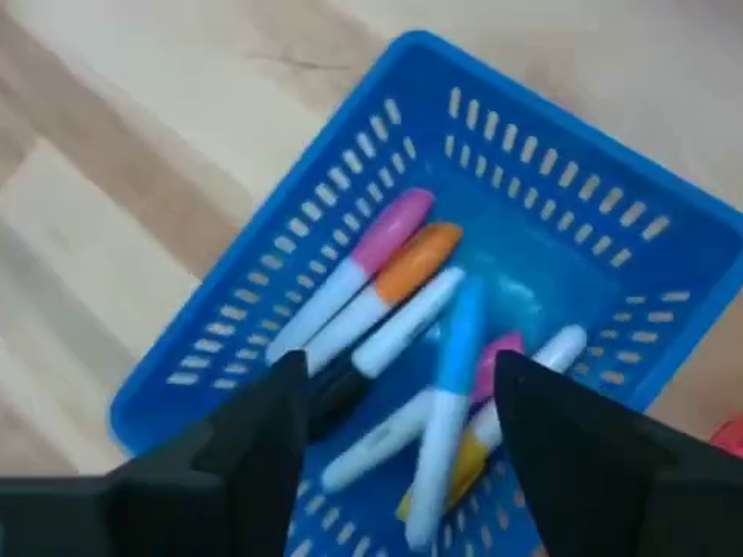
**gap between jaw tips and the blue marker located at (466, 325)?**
Roughly 6.9 cm.

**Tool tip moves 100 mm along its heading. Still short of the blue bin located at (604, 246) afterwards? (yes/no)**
No.

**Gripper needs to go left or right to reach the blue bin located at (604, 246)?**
Right.

